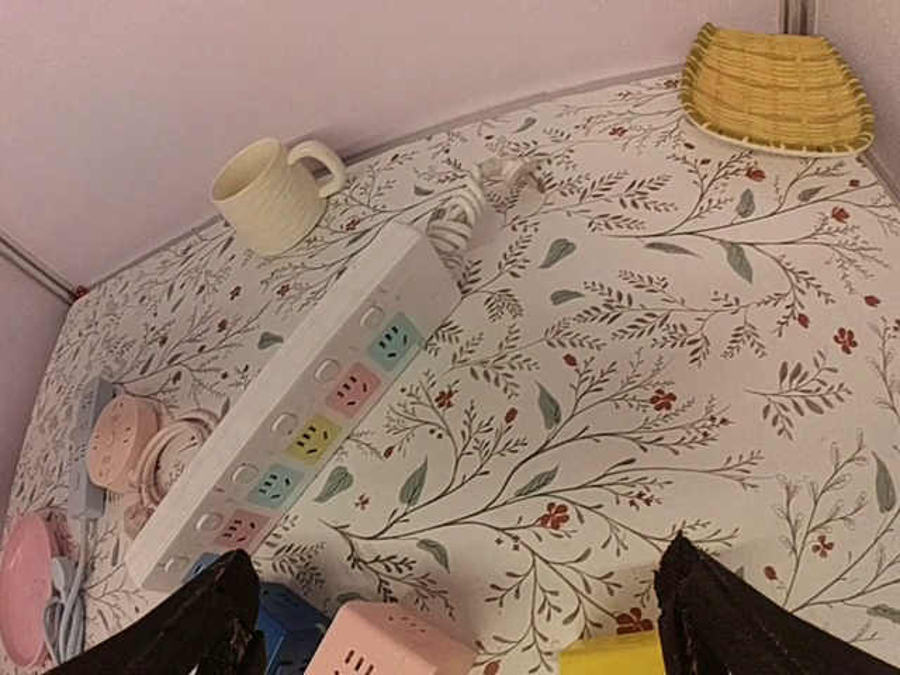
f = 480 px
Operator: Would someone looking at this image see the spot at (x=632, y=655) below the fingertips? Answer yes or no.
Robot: Yes.
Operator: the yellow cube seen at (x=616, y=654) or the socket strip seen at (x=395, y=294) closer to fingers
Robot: The yellow cube.
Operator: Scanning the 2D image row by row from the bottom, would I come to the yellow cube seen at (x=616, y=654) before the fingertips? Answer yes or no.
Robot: Yes.
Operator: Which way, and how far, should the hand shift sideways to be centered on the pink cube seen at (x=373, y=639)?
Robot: Left 0.038 meters.
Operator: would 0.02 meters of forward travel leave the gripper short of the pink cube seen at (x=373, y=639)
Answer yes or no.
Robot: Yes.
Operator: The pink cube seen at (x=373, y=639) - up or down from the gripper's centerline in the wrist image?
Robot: Down.
